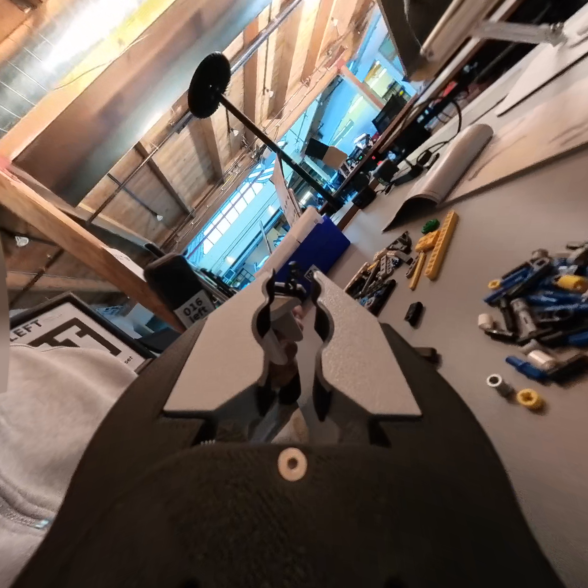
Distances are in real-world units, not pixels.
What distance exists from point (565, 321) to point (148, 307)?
2220mm

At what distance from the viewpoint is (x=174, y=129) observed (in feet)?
11.14

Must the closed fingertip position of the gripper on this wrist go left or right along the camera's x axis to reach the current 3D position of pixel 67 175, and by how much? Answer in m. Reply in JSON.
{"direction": "left", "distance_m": 1.860}

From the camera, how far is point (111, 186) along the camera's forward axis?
3723mm

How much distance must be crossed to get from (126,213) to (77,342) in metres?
4.80

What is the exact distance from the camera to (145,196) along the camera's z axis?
15.085 feet

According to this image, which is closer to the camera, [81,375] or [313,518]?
[313,518]

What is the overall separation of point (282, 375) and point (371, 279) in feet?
0.59

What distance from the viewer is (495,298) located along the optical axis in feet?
0.51

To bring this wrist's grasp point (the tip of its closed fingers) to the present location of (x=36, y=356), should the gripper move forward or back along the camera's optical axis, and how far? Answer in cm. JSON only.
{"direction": "forward", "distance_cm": 13.8}

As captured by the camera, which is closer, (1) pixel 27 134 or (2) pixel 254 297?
(2) pixel 254 297

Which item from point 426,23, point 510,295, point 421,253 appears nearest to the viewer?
point 510,295

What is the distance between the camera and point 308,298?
24.48 inches

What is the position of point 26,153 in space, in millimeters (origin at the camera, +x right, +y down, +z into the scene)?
(-2112, -1109, 1948)

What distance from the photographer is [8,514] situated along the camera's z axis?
0.16 metres

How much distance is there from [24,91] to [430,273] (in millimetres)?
2545

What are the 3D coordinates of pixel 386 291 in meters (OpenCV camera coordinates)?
(0.107, -0.003, 0.286)

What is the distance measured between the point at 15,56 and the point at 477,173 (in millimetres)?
2453

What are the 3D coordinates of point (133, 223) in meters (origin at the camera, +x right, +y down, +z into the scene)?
(-3.154, -1.380, 4.844)

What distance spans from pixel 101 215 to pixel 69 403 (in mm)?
4596

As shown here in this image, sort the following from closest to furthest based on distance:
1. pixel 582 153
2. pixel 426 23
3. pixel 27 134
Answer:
pixel 582 153 → pixel 426 23 → pixel 27 134

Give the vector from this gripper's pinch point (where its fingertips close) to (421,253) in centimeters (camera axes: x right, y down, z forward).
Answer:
(14.5, -3.1, 12.7)

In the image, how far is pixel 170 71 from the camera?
2.23 metres

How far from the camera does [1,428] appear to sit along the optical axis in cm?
20.0

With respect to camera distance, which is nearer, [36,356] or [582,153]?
[582,153]

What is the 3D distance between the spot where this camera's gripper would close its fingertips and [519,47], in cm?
243.3

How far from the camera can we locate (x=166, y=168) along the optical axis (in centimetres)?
448.3
